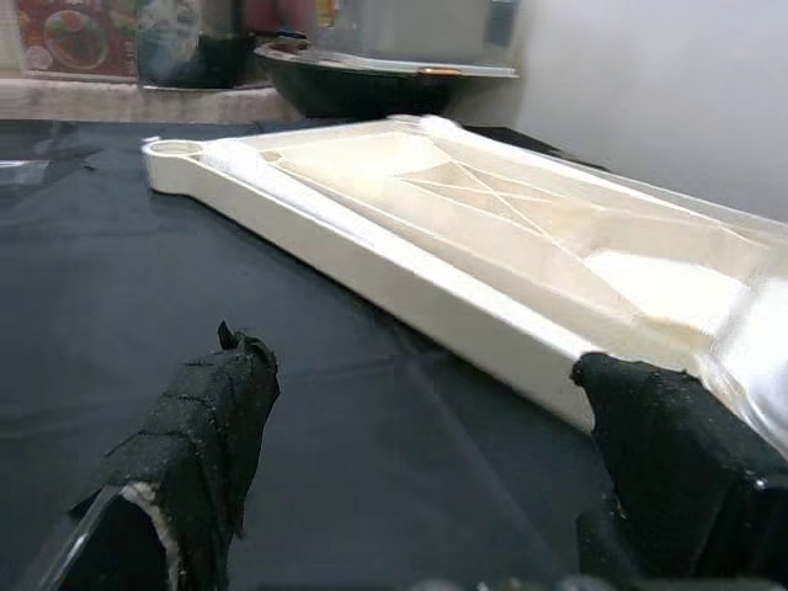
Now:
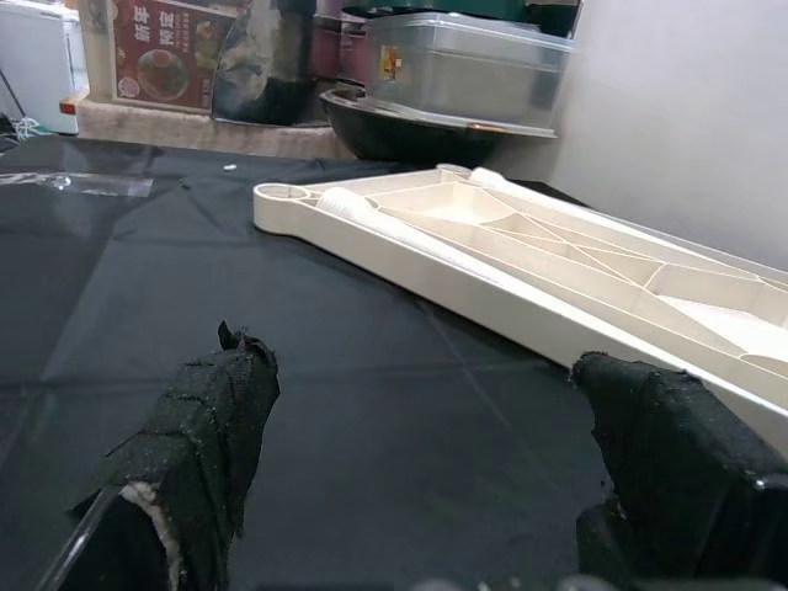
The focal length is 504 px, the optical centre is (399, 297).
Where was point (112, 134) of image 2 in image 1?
[27, 113]
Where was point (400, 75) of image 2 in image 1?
[340, 19]
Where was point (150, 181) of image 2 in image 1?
[46, 163]
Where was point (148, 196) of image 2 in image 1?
[42, 182]
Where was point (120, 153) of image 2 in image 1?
[19, 132]
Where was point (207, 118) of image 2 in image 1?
[134, 87]
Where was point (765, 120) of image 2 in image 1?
[744, 35]
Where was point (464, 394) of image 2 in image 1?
[404, 392]
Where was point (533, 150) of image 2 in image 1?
[494, 93]
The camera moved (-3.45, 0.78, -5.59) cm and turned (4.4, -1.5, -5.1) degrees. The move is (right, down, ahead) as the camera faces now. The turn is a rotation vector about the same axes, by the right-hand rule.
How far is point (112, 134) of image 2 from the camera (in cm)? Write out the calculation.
Same point in image 1: (27, 113)
Lens distortion: small
Without the rotation = (27, 113) rotated by (-4.4, 1.5, 5.1) degrees = (72, 129)
Parallax in x = 72 - 112 = -40 px
Pixels from centre = 72 - 399 = -327 px
Depth = (focal length * move right - pixels from centre * move ahead) / parallax = (504 * (-3.45) - (-327) * (-5.59)) / (-40) = (-1738.8 - 1827.93) / (-40) = -3566.73 / (-40) = 89.2 cm
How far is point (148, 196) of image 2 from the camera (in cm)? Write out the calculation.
Same point in image 1: (42, 182)
Lens distortion: small
Without the rotation = (42, 182) rotated by (-4.4, 1.5, 5.1) degrees = (77, 194)
Parallax in x = 77 - 148 = -71 px
Pixels from centre = 77 - 399 = -322 px
Depth = (focal length * move right - pixels from centre * move ahead) / parallax = (504 * (-3.45) - (-322) * (-5.59)) / (-71) = (-1738.8 - 1799.98) / (-71) = -3538.78 / (-71) = 49.8 cm
